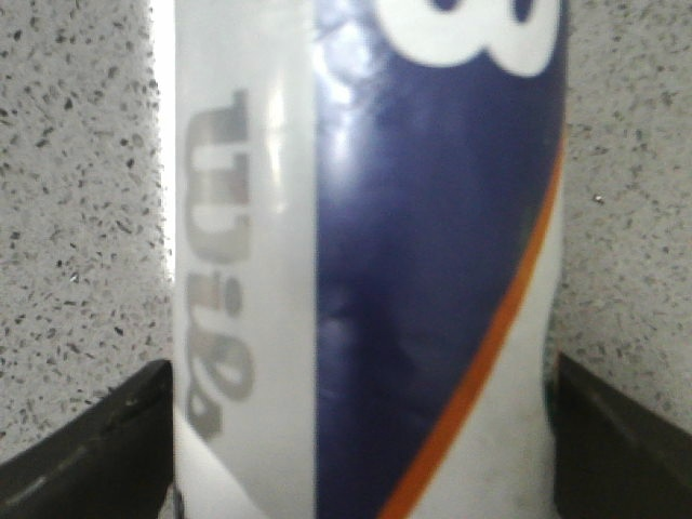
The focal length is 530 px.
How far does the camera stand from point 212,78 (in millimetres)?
70

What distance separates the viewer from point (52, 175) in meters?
0.122

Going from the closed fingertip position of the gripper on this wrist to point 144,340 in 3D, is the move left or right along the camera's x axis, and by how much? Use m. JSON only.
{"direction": "left", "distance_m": 0.050}

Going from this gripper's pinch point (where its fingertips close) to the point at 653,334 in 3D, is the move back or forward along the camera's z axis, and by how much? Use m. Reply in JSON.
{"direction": "forward", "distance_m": 0.020}

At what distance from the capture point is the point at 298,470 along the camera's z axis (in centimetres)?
6.8

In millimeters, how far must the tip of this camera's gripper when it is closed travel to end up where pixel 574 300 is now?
61

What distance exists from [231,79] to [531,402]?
0.200 feet

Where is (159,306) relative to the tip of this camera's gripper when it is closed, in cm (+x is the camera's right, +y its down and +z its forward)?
(-4.7, -1.8, 1.1)

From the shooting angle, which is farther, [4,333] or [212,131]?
[4,333]

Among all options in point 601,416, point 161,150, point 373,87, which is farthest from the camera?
point 161,150

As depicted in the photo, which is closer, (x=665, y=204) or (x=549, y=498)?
(x=549, y=498)

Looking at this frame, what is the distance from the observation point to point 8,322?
0.410ft

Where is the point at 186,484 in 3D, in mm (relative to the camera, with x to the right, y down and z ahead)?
(-25, 36, 81)

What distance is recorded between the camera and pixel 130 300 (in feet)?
0.417

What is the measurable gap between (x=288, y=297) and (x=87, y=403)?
8.9 centimetres

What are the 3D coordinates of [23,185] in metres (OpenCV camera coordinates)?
(-0.074, -0.014, 0.122)

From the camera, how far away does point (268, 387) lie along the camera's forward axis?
0.069m

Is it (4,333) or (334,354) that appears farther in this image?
(4,333)

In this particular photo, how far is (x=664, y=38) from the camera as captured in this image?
0.130m

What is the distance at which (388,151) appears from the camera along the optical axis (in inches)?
2.51

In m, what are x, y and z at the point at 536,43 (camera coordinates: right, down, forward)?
(0.024, -0.027, 0.069)

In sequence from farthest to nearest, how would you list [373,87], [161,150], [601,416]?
1. [161,150]
2. [601,416]
3. [373,87]

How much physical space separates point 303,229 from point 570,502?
7.4 centimetres

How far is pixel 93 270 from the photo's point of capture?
0.411 feet

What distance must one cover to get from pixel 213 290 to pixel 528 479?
0.053 meters

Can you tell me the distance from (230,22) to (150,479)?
0.268ft

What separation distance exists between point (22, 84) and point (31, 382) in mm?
69
